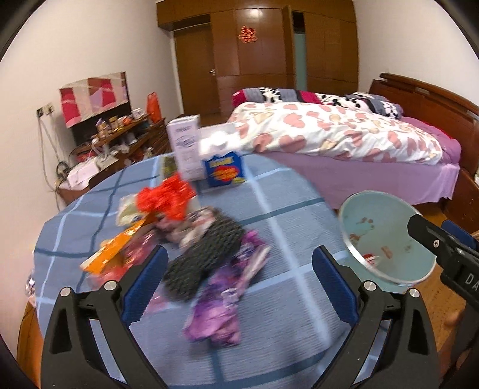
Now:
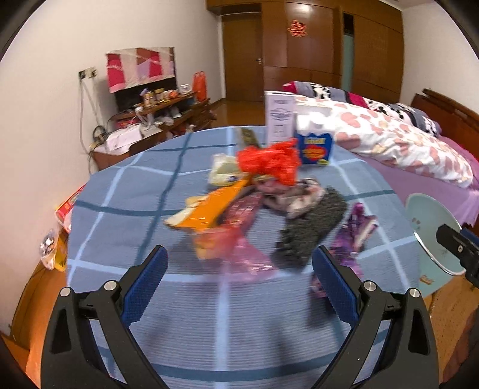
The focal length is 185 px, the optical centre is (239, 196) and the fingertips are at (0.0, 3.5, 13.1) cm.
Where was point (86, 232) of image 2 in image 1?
[45, 274]
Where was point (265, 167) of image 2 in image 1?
[155, 206]
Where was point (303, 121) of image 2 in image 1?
[205, 144]
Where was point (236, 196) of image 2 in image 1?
[132, 237]
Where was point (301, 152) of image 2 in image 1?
[209, 177]
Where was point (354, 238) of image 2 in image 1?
[242, 271]
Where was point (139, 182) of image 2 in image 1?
[78, 227]
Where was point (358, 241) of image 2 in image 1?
[247, 273]
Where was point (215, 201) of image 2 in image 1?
[114, 244]
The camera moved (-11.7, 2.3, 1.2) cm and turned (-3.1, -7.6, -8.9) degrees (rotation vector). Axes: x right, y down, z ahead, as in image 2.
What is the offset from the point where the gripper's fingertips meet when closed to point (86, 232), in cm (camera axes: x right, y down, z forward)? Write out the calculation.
Match in image 1: (45, 274)
Lens distortion: too large to triangulate
Estimated depth ≈ 20.9 cm
Right of the camera ≈ -23.6 cm
Down from the camera ≈ 5.5 cm
Offset = (right, down, depth) - fingertips = (-23.6, 5.5, 20.9) - (0.0, 3.5, 13.1) = (-23.6, 2.0, 7.8) cm
Is that point where the fingertips would close? no
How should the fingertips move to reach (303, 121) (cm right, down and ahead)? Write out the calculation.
Match in image 1: (205, 144)
Lens distortion: too large to triangulate
Estimated depth ≈ 29.8 cm
Right of the camera ≈ 11.4 cm
Down from the camera ≈ -13.6 cm
Offset = (right, down, depth) - fingertips = (11.4, -13.6, 29.8) - (0.0, 3.5, 13.1) = (11.4, -17.1, 16.7) cm
Is that point where the fingertips would close? no
